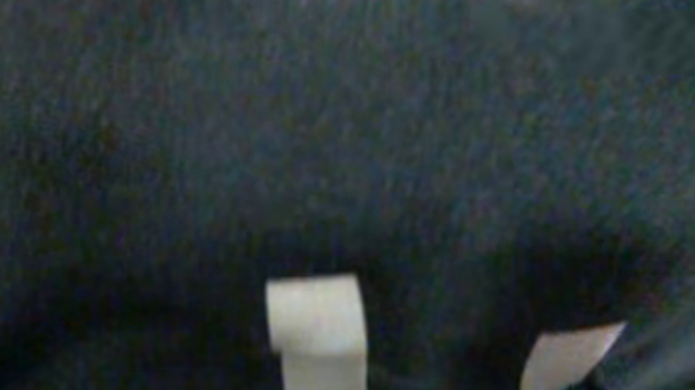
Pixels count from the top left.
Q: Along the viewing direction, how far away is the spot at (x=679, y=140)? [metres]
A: 0.102 metres
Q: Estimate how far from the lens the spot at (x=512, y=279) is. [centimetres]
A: 9.7 centimetres
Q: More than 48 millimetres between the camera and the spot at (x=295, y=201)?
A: Yes
